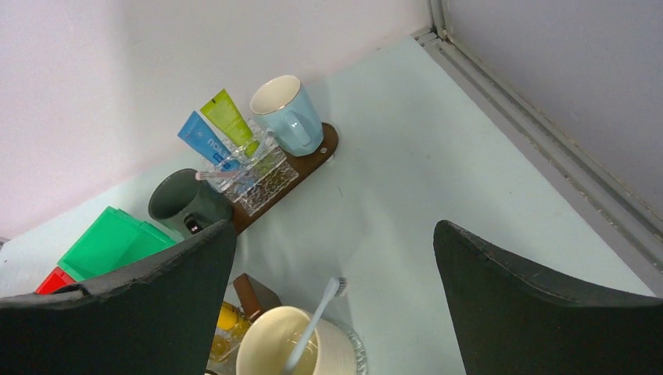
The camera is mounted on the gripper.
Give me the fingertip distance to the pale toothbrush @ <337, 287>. about 0.149 metres
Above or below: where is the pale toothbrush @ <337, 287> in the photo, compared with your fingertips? below
